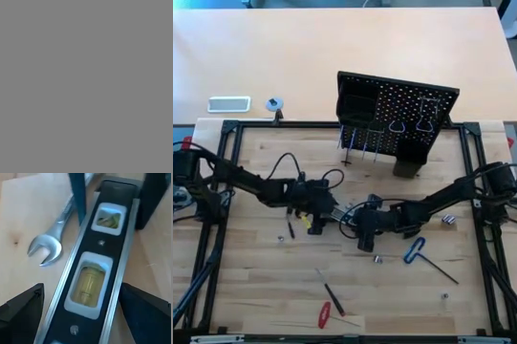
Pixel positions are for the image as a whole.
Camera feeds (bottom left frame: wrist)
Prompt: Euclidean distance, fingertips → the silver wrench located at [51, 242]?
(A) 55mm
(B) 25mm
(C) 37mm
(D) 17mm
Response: (A)

